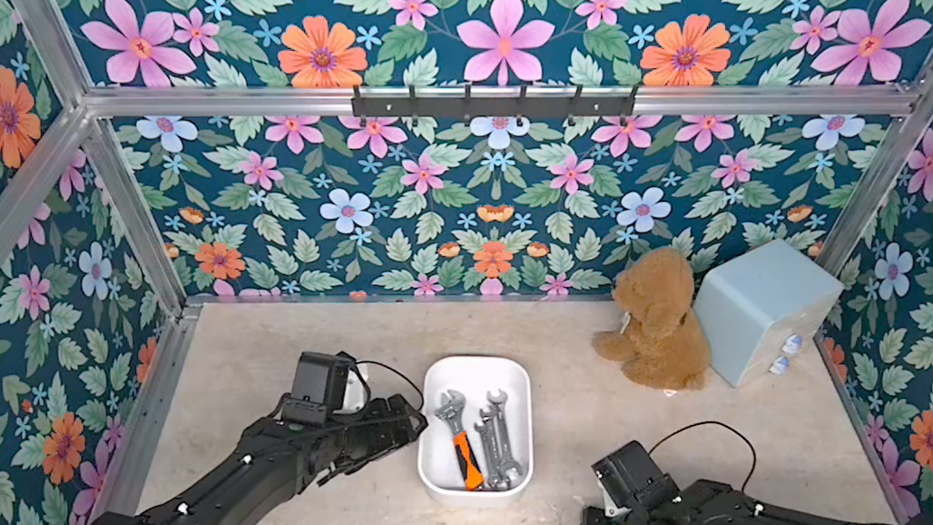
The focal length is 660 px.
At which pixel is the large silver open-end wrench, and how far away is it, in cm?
(507, 470), 98.5 cm
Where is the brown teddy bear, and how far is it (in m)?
(660, 342), 1.041 m
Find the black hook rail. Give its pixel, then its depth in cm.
(465, 105), 94.0 cm
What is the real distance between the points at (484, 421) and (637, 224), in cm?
43.6
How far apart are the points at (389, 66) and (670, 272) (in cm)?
50.1
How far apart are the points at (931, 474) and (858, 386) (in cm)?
20.6
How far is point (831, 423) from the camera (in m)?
1.064
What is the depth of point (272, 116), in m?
0.986
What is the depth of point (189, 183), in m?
1.080
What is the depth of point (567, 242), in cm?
117.2
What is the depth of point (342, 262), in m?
1.208
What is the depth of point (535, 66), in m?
0.932
